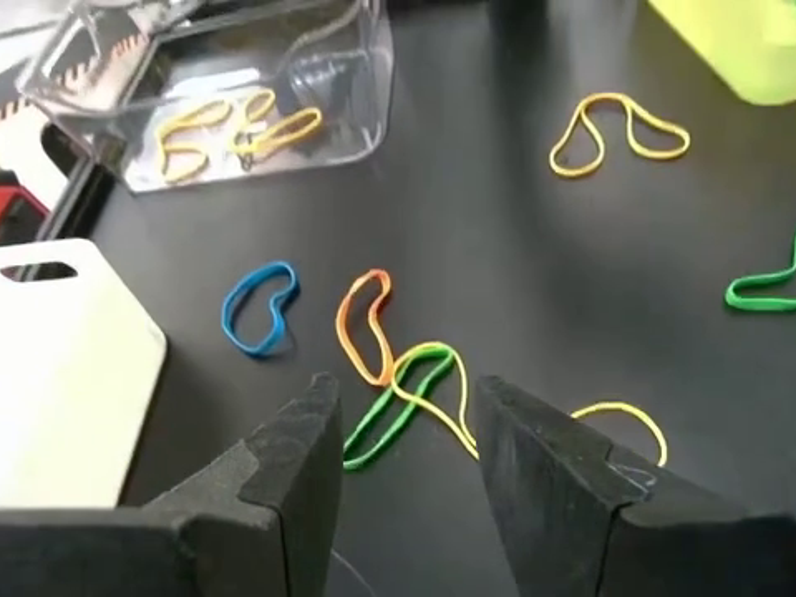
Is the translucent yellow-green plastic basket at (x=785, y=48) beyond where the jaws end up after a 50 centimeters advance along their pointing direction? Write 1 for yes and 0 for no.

0

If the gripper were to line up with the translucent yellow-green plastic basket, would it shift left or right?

Right.

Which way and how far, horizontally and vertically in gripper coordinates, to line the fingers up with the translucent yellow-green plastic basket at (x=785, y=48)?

Right: 21.9 centimeters, up: 8.7 centimeters.

